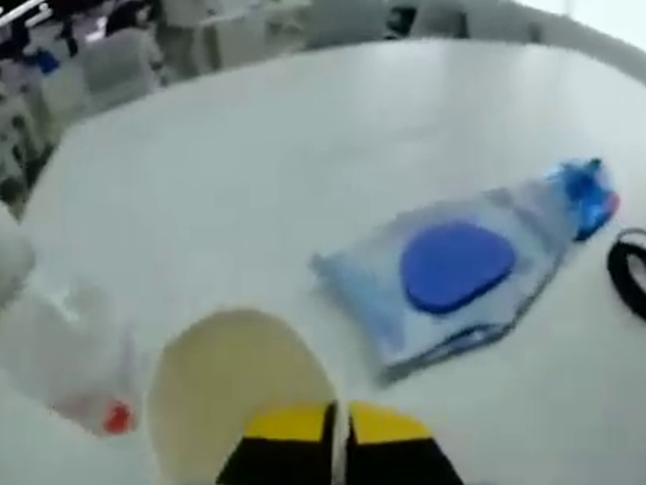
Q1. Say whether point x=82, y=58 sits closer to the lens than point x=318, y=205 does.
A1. no

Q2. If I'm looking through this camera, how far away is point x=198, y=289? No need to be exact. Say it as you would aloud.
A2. twenty-seven centimetres

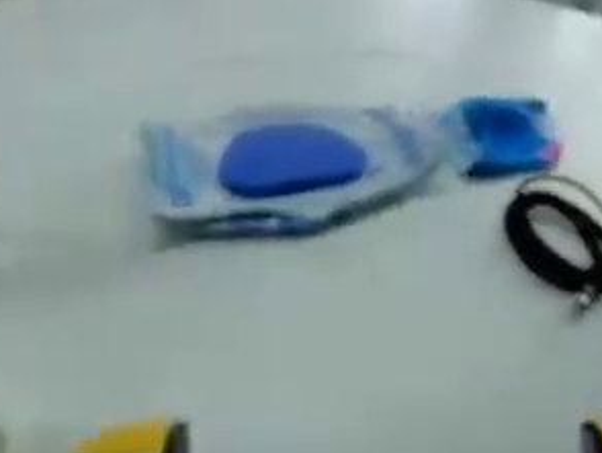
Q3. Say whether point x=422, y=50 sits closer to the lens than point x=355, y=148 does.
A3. no

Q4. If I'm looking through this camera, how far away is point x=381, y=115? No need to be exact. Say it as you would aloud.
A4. thirty-six centimetres

